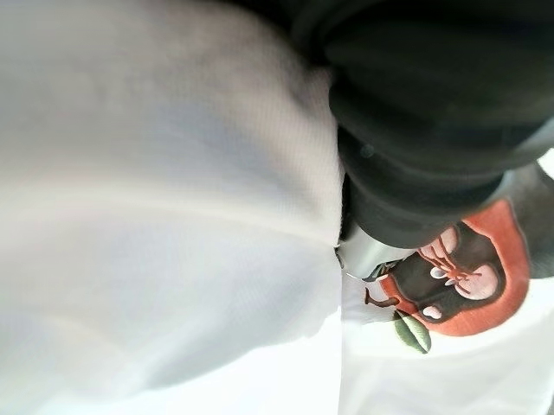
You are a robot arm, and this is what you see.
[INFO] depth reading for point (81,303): 88 millimetres
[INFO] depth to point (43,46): 60 millimetres
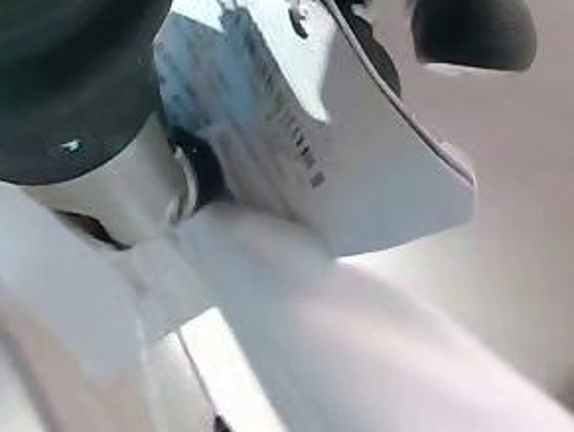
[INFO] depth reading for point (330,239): 140 millimetres
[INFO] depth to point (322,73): 124 millimetres
